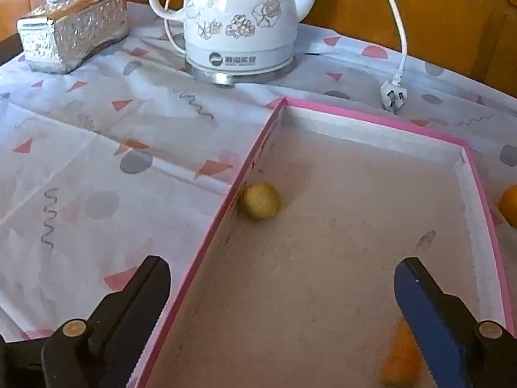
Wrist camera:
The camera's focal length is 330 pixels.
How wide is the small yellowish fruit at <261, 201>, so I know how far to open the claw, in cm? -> About 2.7 cm across.
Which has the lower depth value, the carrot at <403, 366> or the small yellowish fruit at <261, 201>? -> The carrot is nearer.
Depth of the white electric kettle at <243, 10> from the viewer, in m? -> 0.341 m or so.
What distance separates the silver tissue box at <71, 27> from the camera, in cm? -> About 38.9 cm from the camera.
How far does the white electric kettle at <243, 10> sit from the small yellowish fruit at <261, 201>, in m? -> They're about 0.233 m apart.
